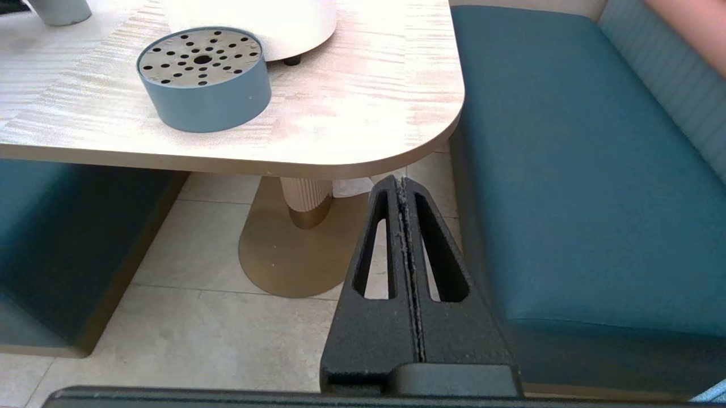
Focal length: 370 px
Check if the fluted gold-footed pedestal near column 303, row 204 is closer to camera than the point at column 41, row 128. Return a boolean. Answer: False
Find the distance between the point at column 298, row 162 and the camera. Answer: Estimated at 33.7cm.
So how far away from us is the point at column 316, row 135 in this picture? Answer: Roughly 36.2cm.
